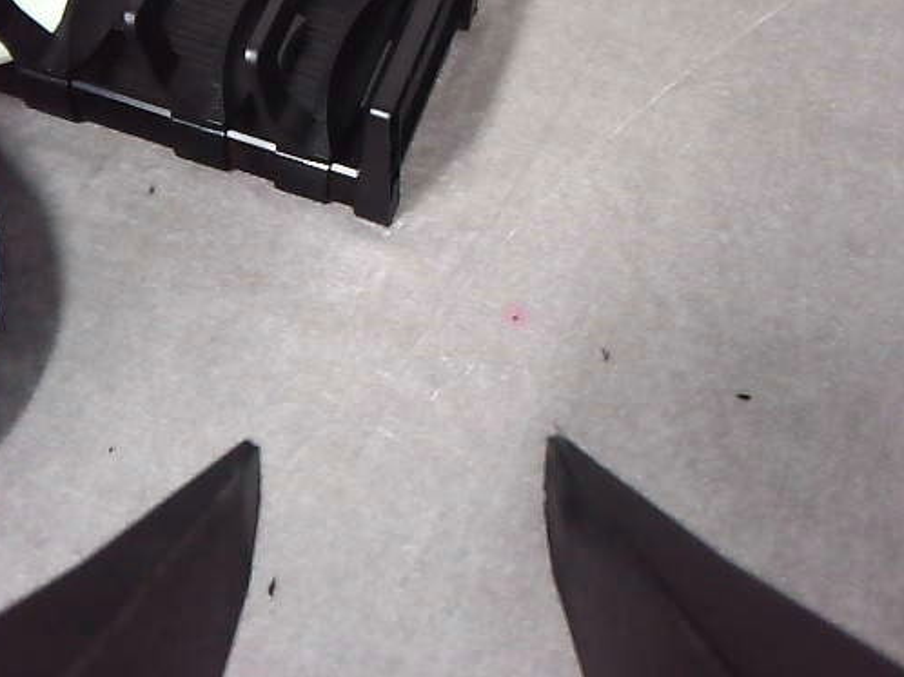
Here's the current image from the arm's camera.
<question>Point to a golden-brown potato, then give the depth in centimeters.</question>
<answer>golden-brown potato not visible</answer>
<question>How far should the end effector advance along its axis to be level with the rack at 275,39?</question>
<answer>18.7 cm</answer>
